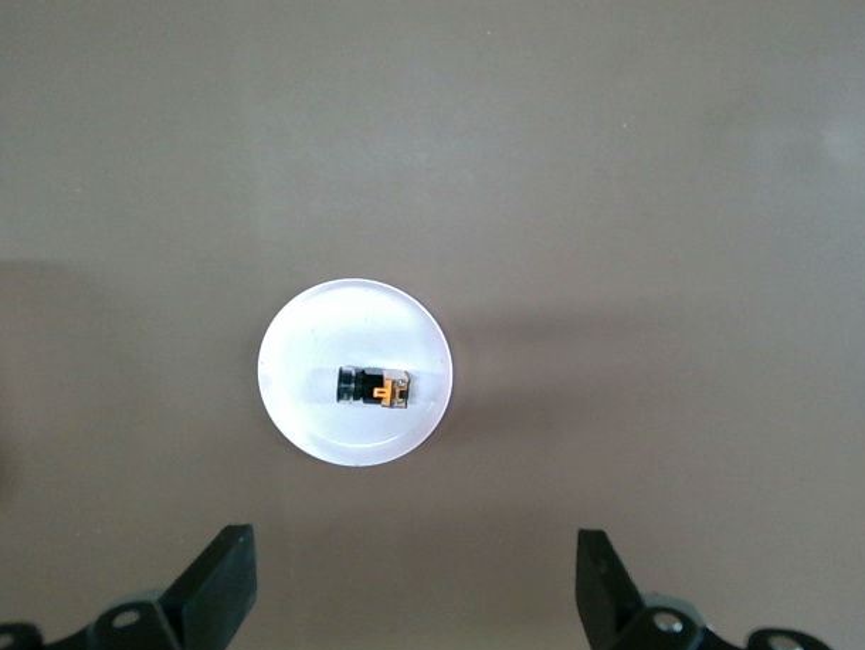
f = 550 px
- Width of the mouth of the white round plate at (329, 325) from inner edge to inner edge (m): 0.174 meters
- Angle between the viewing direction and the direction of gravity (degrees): 9 deg
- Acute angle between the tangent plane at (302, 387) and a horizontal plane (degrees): 3 deg
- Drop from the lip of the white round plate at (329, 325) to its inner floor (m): 0.015 meters
